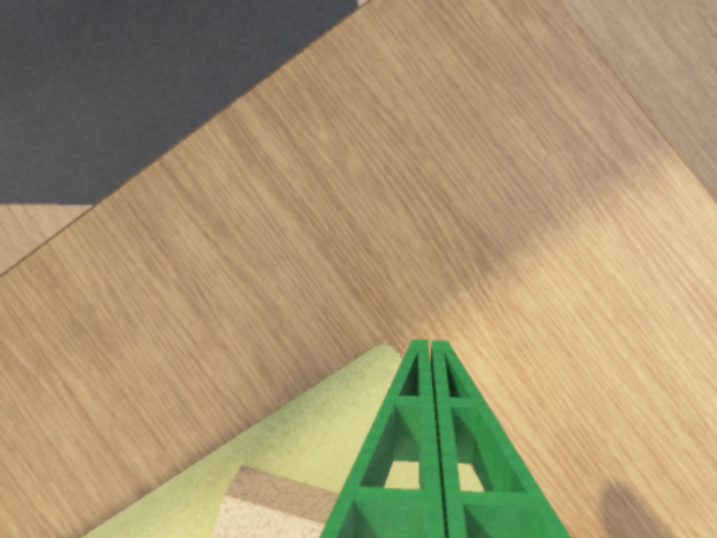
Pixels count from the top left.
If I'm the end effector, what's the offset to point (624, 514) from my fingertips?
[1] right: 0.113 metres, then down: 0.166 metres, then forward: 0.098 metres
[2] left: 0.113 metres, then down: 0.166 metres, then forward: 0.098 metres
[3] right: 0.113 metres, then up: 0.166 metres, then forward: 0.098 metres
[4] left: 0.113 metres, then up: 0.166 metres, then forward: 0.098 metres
[1]

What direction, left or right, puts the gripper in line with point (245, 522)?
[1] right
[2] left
[2]

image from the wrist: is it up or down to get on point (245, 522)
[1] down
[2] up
[1]

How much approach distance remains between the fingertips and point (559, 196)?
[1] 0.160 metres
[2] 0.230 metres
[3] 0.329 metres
[1]

